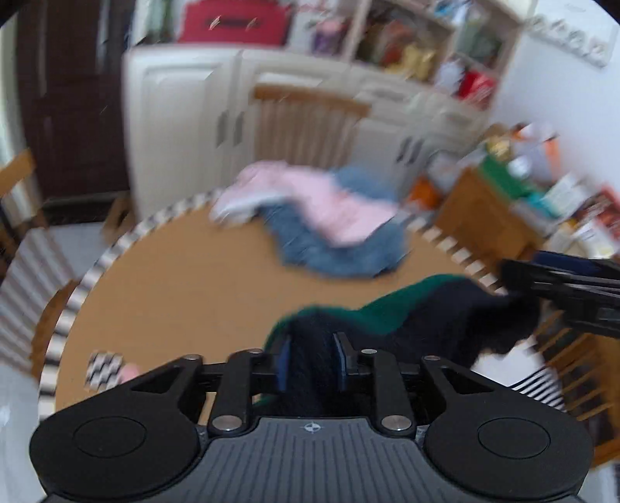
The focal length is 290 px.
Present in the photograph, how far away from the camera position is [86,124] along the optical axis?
1.166 meters

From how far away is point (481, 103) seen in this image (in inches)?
44.90

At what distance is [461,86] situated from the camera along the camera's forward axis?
1117 mm

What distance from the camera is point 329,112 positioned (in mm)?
1002

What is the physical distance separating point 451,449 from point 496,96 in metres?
1.710

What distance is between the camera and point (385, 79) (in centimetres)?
101.5

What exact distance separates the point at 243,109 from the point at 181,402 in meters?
1.178

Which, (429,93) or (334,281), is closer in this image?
(334,281)

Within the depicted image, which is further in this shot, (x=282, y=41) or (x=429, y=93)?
(x=429, y=93)

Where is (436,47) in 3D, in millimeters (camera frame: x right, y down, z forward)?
(580, -1042, 973)

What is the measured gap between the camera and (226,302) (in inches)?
18.06

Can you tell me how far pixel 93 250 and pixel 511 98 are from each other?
2.406 meters

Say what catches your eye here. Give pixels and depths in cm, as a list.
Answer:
- round brown table (186, 279): 46.8 cm

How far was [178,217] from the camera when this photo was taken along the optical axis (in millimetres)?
566

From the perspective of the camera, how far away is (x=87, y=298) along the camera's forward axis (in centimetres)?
37.7

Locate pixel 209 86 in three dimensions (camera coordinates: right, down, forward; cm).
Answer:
(-39.9, -69.9, 89.8)

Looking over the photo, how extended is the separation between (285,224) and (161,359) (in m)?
0.332

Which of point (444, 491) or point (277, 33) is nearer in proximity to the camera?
point (444, 491)
